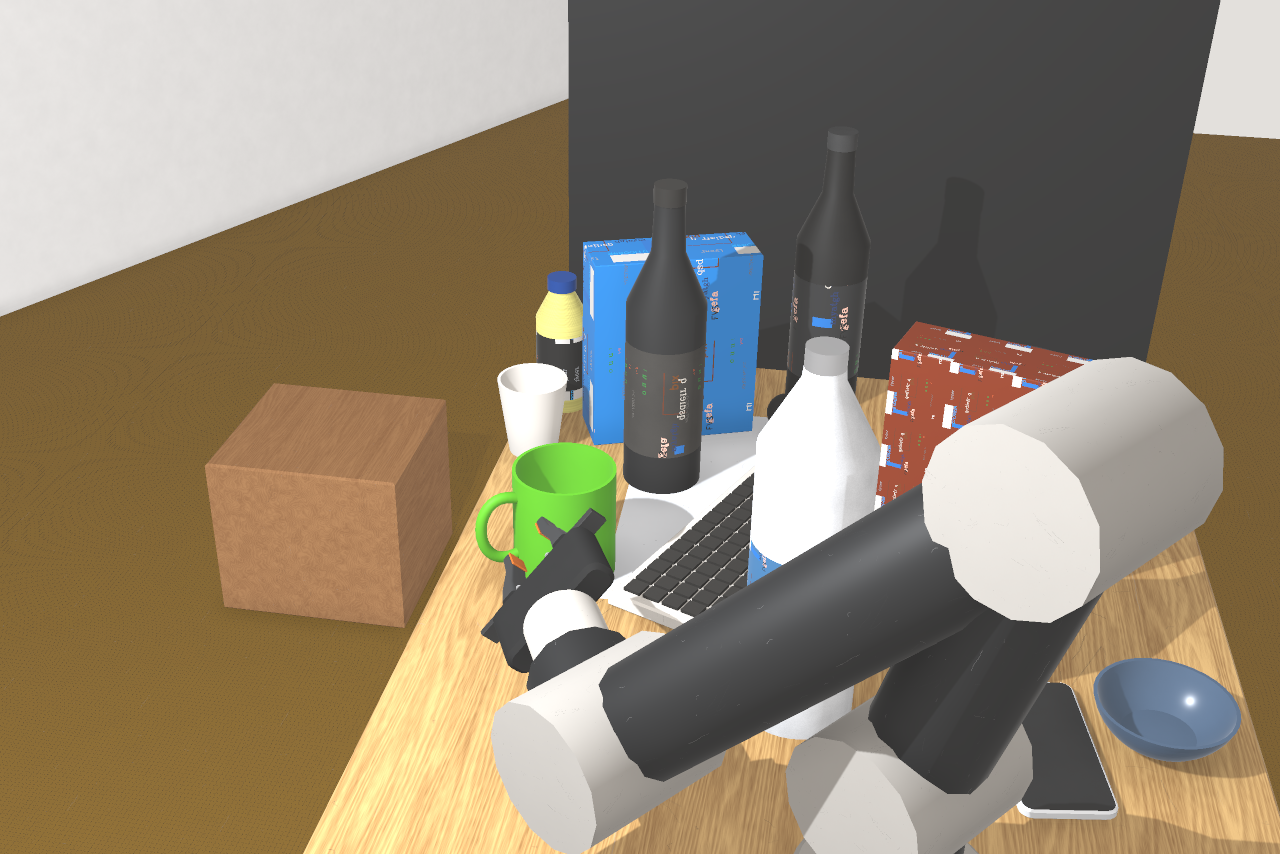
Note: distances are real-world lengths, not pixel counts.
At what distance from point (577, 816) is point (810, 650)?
0.195 meters

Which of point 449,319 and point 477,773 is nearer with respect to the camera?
point 477,773

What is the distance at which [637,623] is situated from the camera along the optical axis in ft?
4.113

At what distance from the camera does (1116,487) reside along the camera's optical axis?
69.1cm

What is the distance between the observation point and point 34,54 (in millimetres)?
3779

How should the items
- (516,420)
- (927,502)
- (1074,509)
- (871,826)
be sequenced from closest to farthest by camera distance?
(1074,509) → (927,502) → (871,826) → (516,420)

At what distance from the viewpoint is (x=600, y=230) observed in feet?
5.866

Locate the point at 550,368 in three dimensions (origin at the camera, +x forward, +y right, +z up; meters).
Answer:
(1.498, -0.090, 0.059)

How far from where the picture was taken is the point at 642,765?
899 mm

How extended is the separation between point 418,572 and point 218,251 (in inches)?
74.72

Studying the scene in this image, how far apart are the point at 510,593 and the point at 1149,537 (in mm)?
542

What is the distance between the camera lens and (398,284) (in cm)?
415.5

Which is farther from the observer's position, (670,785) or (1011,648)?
(670,785)

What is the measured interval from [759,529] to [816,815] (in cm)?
23.1

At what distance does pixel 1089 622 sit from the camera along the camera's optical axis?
1.268 meters

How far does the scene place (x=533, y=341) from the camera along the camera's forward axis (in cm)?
385.1

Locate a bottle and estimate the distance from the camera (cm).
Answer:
(831, 263), 150.0 cm

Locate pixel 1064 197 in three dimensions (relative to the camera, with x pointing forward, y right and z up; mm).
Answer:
(1677, 480, 259)

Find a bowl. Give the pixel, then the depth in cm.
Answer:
[1165, 709], 116.0 cm
